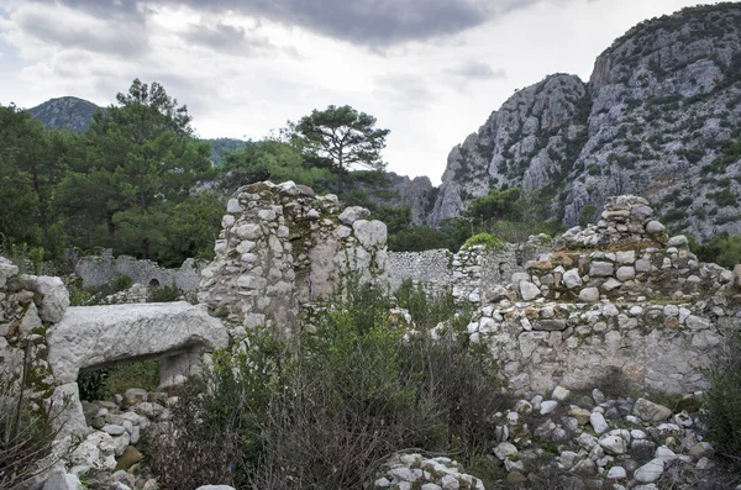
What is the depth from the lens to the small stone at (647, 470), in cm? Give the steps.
Edge pixels: (634, 480), (663, 462)
Physical span parallel to the image plane ≈ 25.2 cm
Span in the image = √((663 − 634)² + (480 − 462)²) = 34 px
Focal length ≈ 480 px
Distance = focal length × physical span / span in the image = 480 × 25.2 / 34 = 355.8 cm
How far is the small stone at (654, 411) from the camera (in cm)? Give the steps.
Edge pixels: (634, 404), (669, 417)
Physical span parallel to the image plane ≈ 33.6 cm
Span in the image = √((669 − 634)² + (417 − 404)²) = 37 px
Distance = focal length × physical span / span in the image = 480 × 33.6 / 37 = 435.9 cm
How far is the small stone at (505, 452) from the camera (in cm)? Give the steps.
Edge pixels: (494, 454), (515, 446)
Physical span parallel to the image plane ≈ 19.5 cm
Span in the image = √((515 − 494)² + (454 − 446)²) = 22 px
Distance = focal length × physical span / span in the image = 480 × 19.5 / 22 = 425.5 cm
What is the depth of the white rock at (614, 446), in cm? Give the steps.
Edge pixels: (598, 442), (627, 443)
Physical span parallel to the image plane ≈ 23.0 cm
Span in the image = √((627 − 598)² + (443 − 442)²) = 29 px
Distance = focal length × physical span / span in the image = 480 × 23.0 / 29 = 380.7 cm
